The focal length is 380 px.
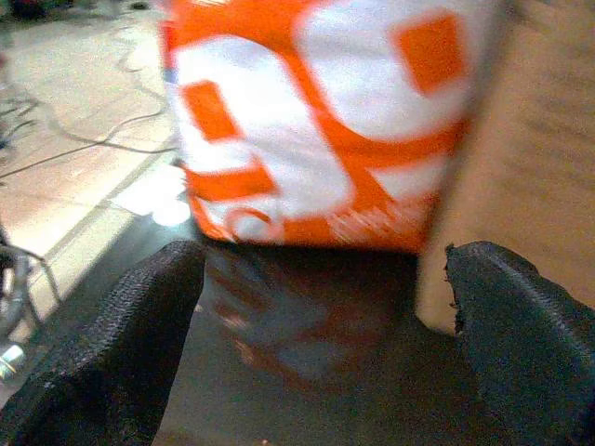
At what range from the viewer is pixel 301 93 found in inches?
11.94

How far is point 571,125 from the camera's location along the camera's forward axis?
0.703 ft

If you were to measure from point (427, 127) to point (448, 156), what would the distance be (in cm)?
3.8

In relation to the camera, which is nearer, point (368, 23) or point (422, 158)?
point (368, 23)

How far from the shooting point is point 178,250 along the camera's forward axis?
9.2 centimetres

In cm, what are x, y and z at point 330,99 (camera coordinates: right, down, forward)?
(2.6, -9.5, 30.0)

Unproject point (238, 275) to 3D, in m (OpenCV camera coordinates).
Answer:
(-0.061, 0.059, 0.389)

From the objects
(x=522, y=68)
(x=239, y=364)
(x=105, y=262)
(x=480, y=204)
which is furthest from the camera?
(x=105, y=262)

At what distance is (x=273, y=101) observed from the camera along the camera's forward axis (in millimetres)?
313

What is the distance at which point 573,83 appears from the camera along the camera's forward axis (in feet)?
0.667

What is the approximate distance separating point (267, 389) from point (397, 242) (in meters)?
0.189

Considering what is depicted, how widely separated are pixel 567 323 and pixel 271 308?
313 mm

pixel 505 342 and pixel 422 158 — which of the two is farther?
pixel 422 158

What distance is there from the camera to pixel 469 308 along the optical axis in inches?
3.61

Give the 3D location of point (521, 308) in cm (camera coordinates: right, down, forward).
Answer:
(4.3, 1.8, 7.3)

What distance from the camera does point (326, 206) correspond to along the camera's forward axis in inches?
14.15

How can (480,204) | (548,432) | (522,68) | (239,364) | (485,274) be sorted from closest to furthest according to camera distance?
(548,432) → (485,274) → (522,68) → (480,204) → (239,364)

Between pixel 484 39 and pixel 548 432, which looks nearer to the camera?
pixel 548 432

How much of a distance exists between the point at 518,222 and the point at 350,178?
5.43 inches

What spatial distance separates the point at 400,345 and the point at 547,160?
192 millimetres

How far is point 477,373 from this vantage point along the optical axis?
8.5 cm

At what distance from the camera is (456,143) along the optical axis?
318mm

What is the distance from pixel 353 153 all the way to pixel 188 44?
0.554 feet
